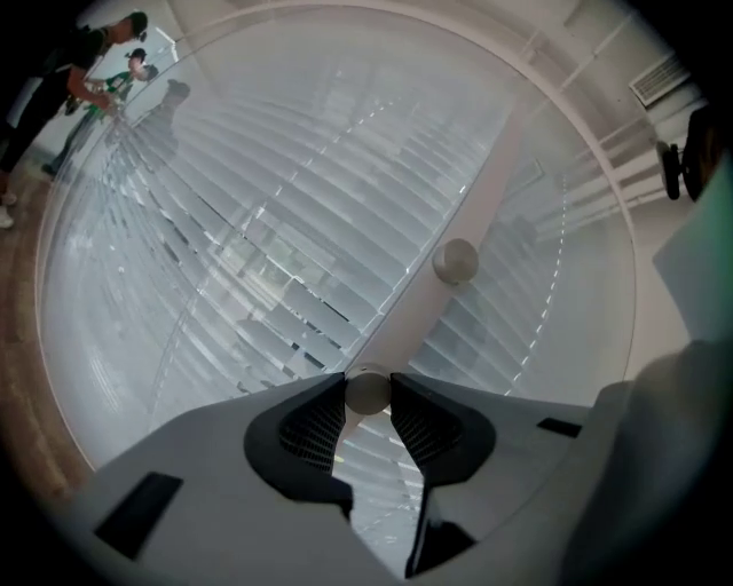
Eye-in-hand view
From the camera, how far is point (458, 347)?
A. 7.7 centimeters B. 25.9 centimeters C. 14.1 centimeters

C. 14.1 centimeters

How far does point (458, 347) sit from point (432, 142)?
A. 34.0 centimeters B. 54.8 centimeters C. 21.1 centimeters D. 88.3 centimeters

C. 21.1 centimeters

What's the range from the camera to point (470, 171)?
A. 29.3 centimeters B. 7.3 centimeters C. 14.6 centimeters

C. 14.6 centimeters

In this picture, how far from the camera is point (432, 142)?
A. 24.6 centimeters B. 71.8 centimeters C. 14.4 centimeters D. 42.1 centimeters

C. 14.4 centimeters

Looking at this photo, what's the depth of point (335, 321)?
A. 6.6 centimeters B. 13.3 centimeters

B. 13.3 centimeters

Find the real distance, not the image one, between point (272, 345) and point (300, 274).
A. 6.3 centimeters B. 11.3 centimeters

A. 6.3 centimeters

